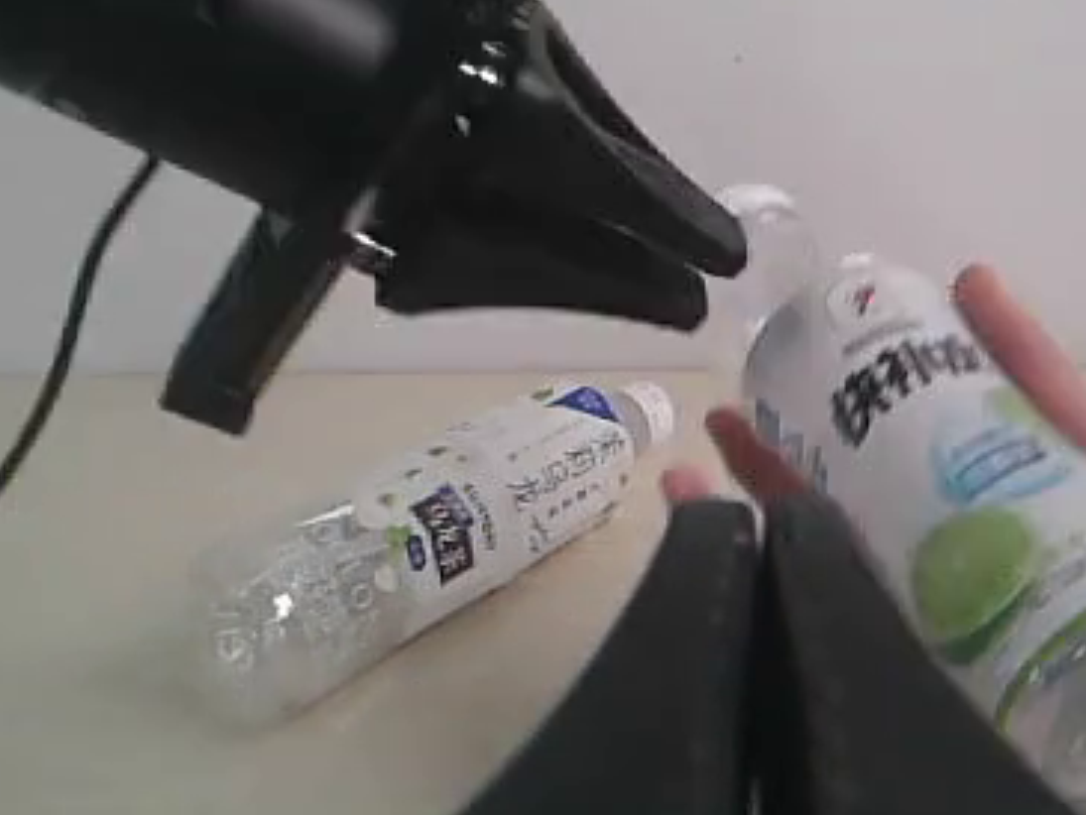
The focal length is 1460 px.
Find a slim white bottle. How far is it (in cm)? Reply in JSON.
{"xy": [301, 599], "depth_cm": 50.1}
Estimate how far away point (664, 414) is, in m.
0.653
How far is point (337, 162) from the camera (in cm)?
27.8
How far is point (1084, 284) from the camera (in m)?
0.697
